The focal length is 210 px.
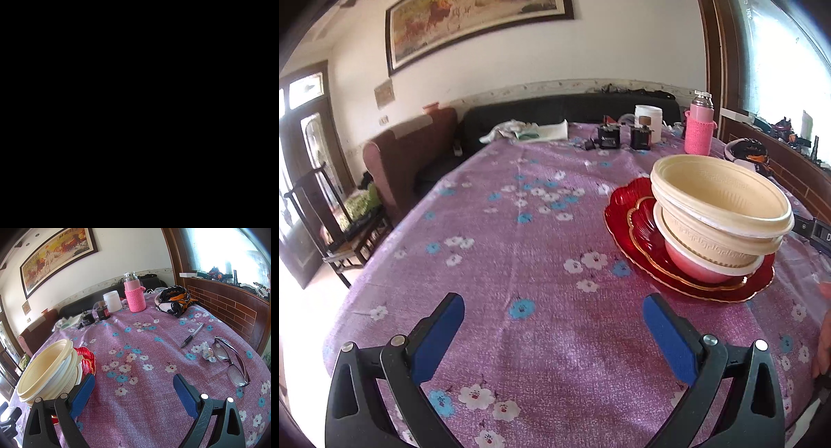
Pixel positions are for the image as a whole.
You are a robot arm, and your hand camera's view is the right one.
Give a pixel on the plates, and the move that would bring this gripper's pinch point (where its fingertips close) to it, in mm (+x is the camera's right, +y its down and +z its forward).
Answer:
(628, 220), offset (79, -47, 86)

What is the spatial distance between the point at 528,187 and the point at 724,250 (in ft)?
1.013

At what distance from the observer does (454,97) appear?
150.5 cm

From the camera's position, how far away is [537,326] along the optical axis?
15.9cm

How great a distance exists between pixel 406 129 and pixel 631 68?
1.771 metres

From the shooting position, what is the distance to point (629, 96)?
4.238 ft

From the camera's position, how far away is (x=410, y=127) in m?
1.062

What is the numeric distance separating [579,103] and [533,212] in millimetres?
1438

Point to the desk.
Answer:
[520, 275]

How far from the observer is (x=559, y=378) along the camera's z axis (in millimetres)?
123

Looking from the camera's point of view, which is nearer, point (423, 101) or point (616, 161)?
point (616, 161)

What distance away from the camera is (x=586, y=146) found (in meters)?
0.502

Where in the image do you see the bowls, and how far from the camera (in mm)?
(724, 214), 100 mm

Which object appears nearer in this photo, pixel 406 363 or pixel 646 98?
pixel 406 363

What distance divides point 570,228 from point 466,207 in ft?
0.574

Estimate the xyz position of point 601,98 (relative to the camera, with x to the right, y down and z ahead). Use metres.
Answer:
(0.354, -1.004, 1.328)

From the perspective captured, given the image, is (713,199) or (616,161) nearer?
(713,199)

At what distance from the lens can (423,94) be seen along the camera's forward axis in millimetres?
1457

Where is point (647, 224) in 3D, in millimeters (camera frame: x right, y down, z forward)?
(103, -9, 219)

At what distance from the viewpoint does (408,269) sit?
21.7 centimetres
